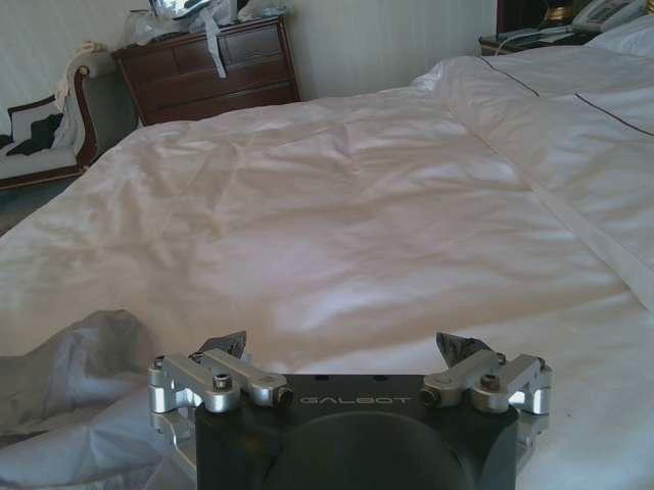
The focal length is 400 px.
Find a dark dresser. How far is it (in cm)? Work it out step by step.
Position in the image: (176, 84)
Edge pixels: (129, 88), (290, 57)
Span in pixels = sqrt((290 - 129)**2 + (88 - 57)**2) = 164 px
True span ~ 114.9 cm
Distance = focal length * true span / span in pixels = 400 * 114.9 / 164 = 280.2 cm
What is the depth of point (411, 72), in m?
3.208
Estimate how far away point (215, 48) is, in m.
2.607
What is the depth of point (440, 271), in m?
0.483
